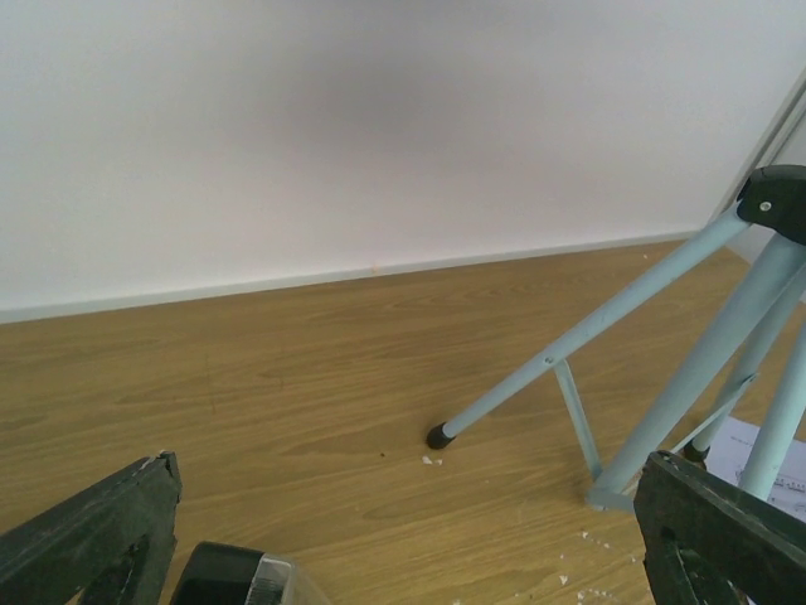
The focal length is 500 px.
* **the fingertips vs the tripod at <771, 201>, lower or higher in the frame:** Lower
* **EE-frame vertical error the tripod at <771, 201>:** Up by 1.6 cm
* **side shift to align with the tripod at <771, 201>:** Right by 18.0 cm
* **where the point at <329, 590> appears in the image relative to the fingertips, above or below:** Below
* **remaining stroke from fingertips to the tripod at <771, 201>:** 16.7 cm
